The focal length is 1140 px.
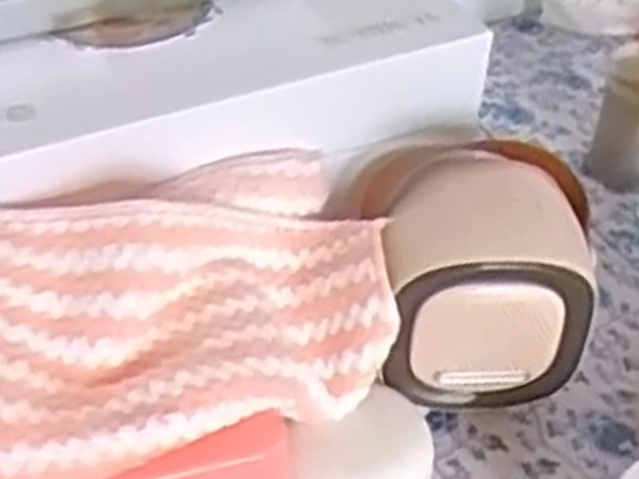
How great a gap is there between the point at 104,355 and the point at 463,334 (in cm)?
15.4

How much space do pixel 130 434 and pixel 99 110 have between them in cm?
13.6

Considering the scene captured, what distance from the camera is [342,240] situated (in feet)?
1.61

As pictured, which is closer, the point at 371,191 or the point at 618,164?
the point at 371,191

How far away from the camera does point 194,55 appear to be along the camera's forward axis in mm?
495

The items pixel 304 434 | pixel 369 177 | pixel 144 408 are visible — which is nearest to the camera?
pixel 144 408

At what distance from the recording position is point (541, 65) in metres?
0.77

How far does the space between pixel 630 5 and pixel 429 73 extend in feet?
1.16

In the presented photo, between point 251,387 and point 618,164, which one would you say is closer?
point 251,387

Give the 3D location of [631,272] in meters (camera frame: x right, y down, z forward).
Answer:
(0.169, 0.018, 0.614)

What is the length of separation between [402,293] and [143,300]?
0.350 ft

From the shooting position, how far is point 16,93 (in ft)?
1.51

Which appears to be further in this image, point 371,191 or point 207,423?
point 371,191

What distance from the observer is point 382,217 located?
483 mm

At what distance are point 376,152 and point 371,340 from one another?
100 mm

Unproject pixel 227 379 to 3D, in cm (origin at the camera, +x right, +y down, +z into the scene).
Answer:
(-3.3, 5.0, 41.1)

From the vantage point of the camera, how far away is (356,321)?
0.46 metres

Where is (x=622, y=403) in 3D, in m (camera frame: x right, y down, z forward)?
(0.143, 0.078, 0.539)

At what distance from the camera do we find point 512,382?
1.630ft

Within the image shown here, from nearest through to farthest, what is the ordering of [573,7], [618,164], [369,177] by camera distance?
1. [369,177]
2. [618,164]
3. [573,7]

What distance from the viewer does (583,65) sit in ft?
2.52

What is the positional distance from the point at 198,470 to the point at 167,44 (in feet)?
0.64

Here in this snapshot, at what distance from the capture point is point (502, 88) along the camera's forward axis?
0.73 metres
